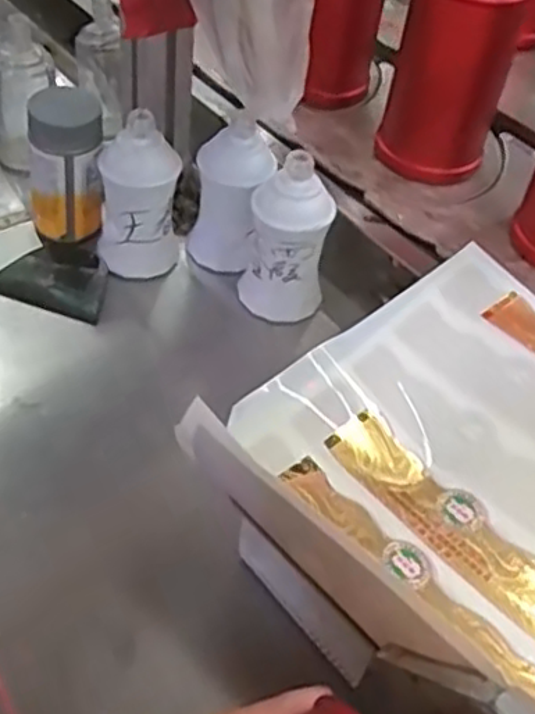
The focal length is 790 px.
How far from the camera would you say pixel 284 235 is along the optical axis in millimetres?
515

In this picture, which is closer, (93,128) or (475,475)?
(475,475)

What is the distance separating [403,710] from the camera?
310mm

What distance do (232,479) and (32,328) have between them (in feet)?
0.810

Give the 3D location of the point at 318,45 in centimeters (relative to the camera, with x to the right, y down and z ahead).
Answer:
(4.5, -27.1, 66.6)

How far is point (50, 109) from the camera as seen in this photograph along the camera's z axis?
52.4 centimetres

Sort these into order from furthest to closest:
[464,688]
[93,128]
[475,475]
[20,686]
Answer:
[93,128] → [475,475] → [20,686] → [464,688]

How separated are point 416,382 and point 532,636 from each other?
140 millimetres

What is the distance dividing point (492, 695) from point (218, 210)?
375 mm

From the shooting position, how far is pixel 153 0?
50.4cm

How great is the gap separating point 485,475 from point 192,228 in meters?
0.291

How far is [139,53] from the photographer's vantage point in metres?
0.539

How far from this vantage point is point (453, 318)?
489 millimetres

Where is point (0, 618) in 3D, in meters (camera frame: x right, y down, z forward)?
(-0.131, 0.127, 0.398)

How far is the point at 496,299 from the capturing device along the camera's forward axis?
504 millimetres

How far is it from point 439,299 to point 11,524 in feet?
0.923

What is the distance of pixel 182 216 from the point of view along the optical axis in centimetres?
61.5

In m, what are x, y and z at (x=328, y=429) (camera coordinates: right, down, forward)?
(0.031, 0.037, 0.419)

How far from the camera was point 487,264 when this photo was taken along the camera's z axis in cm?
51.8

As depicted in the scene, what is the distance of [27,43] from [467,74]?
338 millimetres

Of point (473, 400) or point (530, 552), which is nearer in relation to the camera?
point (530, 552)

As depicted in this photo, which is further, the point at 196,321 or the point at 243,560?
the point at 196,321

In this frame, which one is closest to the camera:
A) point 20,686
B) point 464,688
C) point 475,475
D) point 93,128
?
point 464,688
